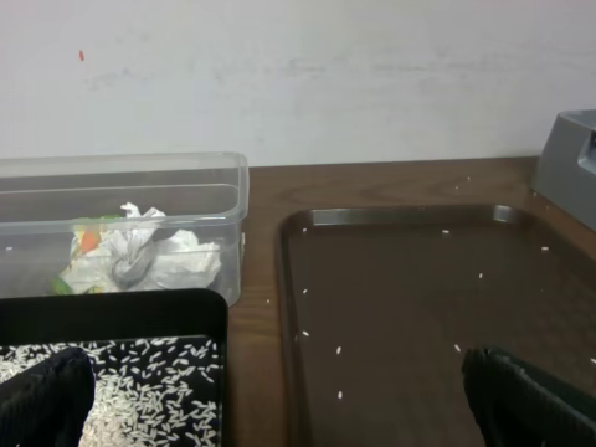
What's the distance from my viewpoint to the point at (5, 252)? 0.283 m
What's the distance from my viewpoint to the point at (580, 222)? 0.489 m
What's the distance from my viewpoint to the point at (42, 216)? 0.402 m
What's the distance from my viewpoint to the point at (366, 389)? 0.281 m
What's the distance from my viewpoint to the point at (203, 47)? 0.530 m
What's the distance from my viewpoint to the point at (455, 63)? 0.579 m
